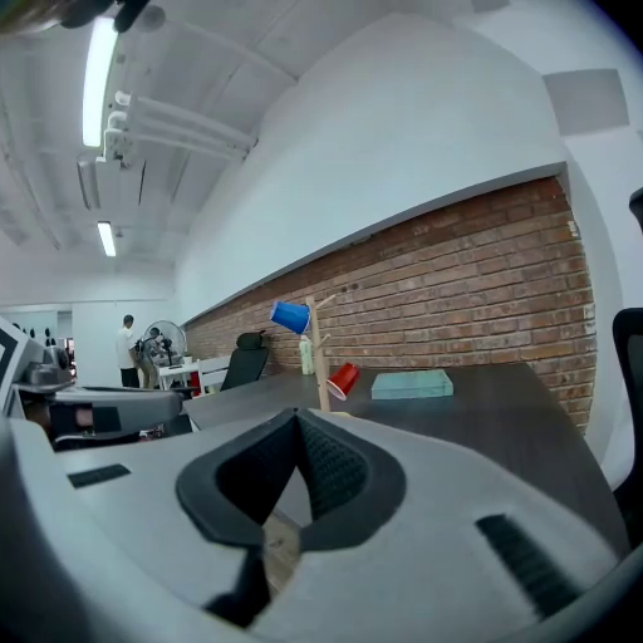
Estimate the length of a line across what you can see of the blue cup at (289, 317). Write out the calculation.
Real span ≈ 8.3 cm
Edge pixels: (270, 314), (307, 320)
Apparent span = √((307 - 270)² + (320 - 314)²) = 37 px
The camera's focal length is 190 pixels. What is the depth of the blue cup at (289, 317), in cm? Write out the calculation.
Distance = focal length · real span / apparent span = 190 · 8.3 / 37 = 42.6 cm
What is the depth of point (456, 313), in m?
0.64
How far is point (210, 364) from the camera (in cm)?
156.4
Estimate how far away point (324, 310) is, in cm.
115.5
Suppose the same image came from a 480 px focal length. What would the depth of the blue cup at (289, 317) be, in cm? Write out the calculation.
Distance = focal length · real span / apparent span = 480 · 8.3 / 37 = 107.7 cm
